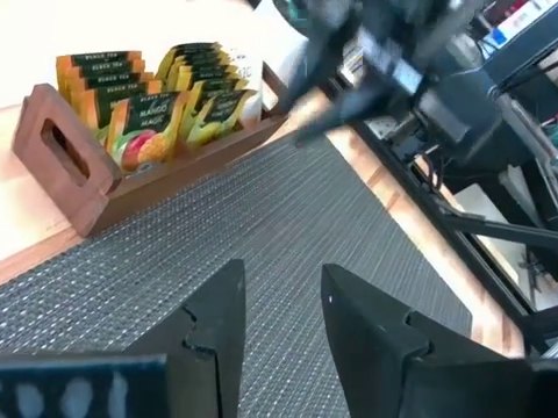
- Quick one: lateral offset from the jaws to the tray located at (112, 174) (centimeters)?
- 8.8 cm left
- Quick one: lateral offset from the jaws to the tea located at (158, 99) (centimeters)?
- 7.1 cm left
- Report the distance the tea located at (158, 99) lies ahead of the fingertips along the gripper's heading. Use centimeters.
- Around 15.0 cm
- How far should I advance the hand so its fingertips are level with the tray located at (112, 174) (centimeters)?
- Around 10.1 cm
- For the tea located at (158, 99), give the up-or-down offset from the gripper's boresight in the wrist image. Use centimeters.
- 4.2 cm up
